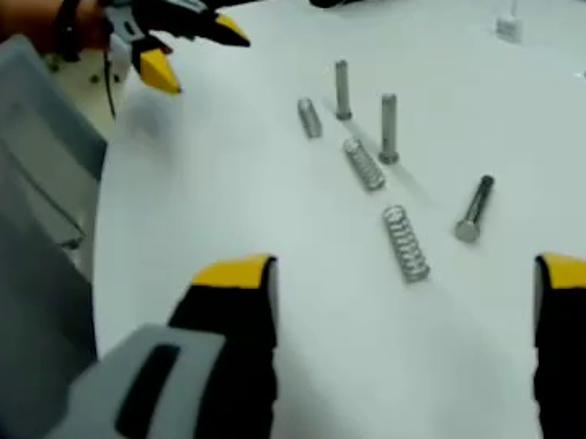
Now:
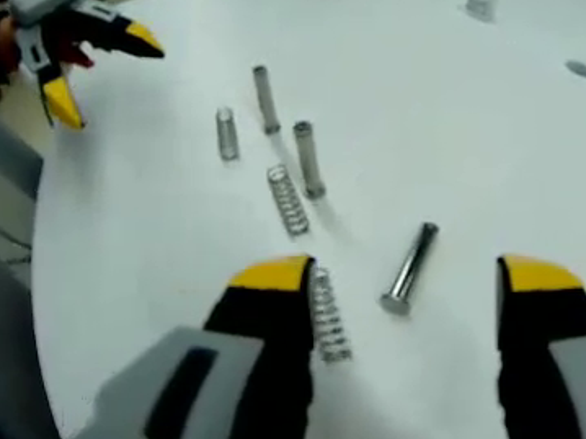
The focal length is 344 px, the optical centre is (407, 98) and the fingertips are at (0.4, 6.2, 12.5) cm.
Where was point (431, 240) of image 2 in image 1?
[490, 189]
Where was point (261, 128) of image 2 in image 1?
[334, 115]
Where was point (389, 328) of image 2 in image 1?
[462, 252]
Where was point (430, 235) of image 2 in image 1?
[489, 186]
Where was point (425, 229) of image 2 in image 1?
[484, 180]
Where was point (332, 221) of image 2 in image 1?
[405, 178]
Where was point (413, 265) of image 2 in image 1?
[480, 203]
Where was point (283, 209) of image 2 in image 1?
[361, 172]
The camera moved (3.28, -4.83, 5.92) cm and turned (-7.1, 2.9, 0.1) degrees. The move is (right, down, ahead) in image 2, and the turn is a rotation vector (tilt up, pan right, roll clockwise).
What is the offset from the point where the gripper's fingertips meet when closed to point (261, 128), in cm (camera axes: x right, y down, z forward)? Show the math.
In image 1: (334, 115)
Lens distortion: small
Corrected for the turn = (334, 115) rotated by (7.1, -2.9, -0.1) degrees = (315, 72)
Disparity in y = 72 - 128 = -56 px
Pixels from centre = 72 - 98 = -26 px
Depth = (focal length * move down - pixels from centre * move ahead) / disparity = (344 * (-4.83) - (-26) * 5.92) / (-56) = (-1661.52 - (-153.92)) / (-56) = -1507.6 / (-56) = 26.9 cm
Right of the camera ~ -12.2 cm
Down from the camera ~ 2.5 cm
Offset = (right, down, depth) - fingertips = (-12.2, 2.5, 26.9) - (0.4, 6.2, 12.5) = (-12.6, -3.7, 14.4) cm
Between the fingers? no
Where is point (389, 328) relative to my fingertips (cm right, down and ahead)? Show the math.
In image 1: (462, 252)
Lens distortion: too large to triangulate
Depth ~ 14.9 cm
Right of the camera ~ -0.9 cm
Down from the camera ~ 11.9 cm
Offset = (right, down, depth) - fingertips = (-0.9, 11.9, 14.9) - (0.4, 6.2, 12.5) = (-1.3, 5.7, 2.4) cm
Between the fingers? no
